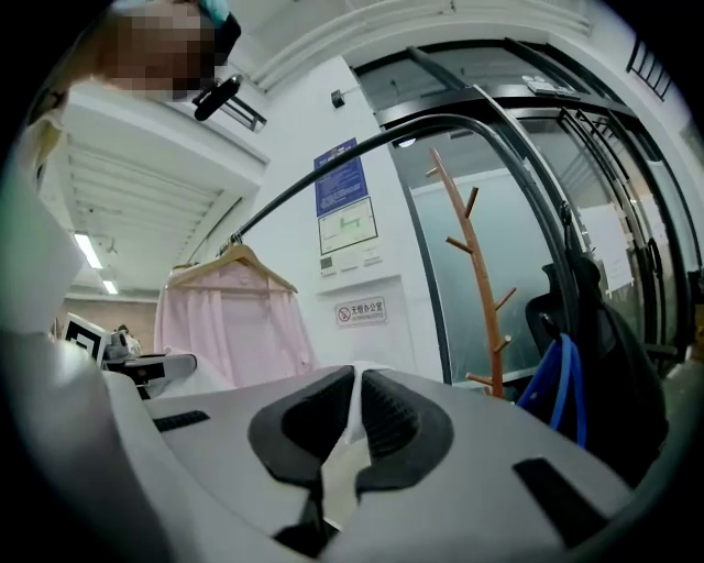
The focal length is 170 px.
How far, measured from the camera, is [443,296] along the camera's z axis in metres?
0.872

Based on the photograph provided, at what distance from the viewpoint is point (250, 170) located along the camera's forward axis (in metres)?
1.118

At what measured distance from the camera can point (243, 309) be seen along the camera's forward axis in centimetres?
45.3

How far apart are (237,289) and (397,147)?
1.476 m

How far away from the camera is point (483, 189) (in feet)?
2.641

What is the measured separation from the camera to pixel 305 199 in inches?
35.47

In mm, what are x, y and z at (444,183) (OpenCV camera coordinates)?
(298, -333, 471)

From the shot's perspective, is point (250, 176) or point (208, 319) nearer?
point (208, 319)

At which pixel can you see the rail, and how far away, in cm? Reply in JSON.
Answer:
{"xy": [329, 165], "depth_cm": 33.3}

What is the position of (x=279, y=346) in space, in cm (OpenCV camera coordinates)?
(-26.1, 22.2, 52.1)

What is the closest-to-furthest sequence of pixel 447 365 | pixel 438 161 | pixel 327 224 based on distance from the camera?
pixel 438 161 < pixel 447 365 < pixel 327 224

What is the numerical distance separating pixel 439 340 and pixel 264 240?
1.182m

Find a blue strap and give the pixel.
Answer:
[561, 395]

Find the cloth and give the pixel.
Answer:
(350, 440)

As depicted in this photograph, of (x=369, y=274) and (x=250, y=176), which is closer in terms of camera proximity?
(x=369, y=274)

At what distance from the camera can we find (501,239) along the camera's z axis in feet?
2.473

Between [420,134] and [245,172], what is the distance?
4.805ft

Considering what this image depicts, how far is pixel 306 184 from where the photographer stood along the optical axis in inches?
14.53

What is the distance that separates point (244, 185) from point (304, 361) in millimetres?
1475

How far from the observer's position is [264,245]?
1050mm

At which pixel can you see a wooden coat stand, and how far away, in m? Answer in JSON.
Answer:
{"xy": [483, 286], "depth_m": 0.400}
